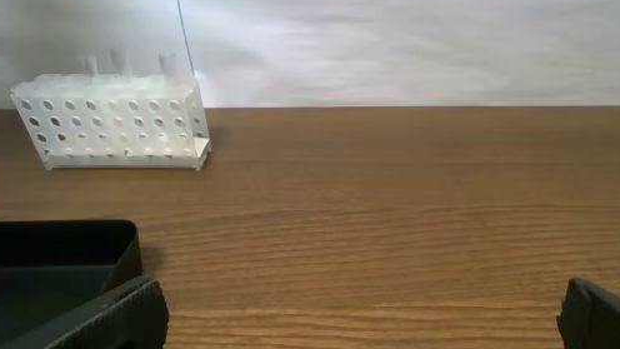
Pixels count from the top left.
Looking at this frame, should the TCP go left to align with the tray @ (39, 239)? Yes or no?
Yes.
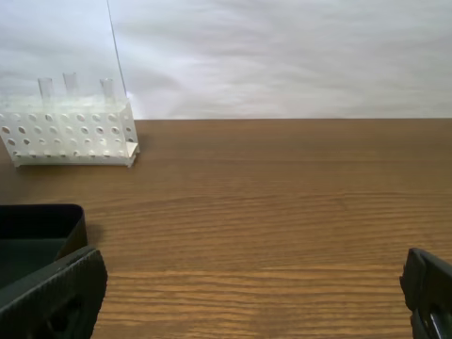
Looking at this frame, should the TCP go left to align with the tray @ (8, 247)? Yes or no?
Yes.
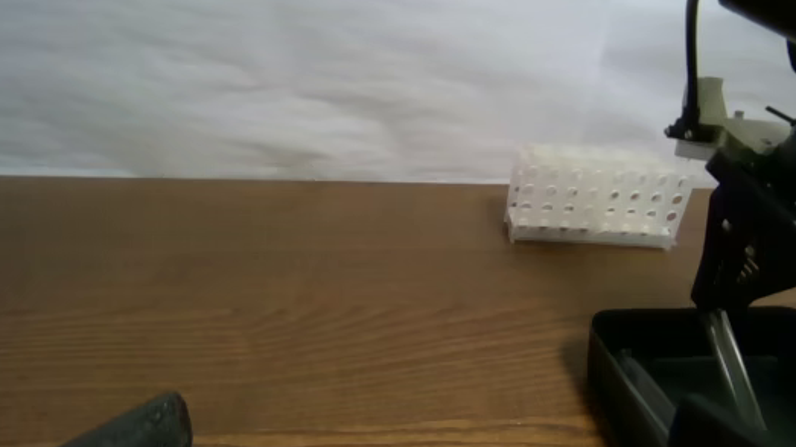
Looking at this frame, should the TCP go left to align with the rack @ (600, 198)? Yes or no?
No.
